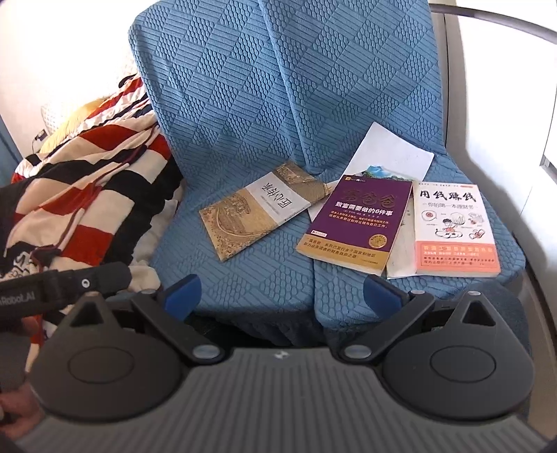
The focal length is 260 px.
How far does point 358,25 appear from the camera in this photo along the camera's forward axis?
0.369 metres

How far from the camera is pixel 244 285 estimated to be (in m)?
0.402

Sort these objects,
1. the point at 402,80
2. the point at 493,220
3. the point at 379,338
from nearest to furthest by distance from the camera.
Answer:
the point at 379,338 → the point at 493,220 → the point at 402,80

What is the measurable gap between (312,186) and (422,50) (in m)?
0.366

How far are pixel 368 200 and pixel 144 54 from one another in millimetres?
595

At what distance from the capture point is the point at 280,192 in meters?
0.543

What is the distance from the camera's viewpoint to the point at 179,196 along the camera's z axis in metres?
0.652

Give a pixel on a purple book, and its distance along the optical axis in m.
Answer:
[359,222], 0.406 m

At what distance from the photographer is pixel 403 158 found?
500mm

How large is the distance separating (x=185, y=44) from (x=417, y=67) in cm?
49.3

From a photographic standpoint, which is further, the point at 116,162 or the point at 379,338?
the point at 116,162

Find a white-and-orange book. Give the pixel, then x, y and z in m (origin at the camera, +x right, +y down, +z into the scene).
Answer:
(453, 226), at (0.269, 0.018, 0.344)

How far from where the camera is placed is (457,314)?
0.064 m

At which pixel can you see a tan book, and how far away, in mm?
[259,214], 509 mm

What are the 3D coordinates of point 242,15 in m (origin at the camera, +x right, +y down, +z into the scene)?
(-0.079, -0.401, 0.402)

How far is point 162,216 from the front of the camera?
1.896 ft

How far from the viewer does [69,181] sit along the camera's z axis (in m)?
0.492

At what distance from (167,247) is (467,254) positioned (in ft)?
1.857

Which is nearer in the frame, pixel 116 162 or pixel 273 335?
pixel 273 335

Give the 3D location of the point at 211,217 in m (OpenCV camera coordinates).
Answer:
(-0.154, 0.005, 0.546)

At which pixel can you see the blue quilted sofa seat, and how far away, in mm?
[244, 279], 412 mm
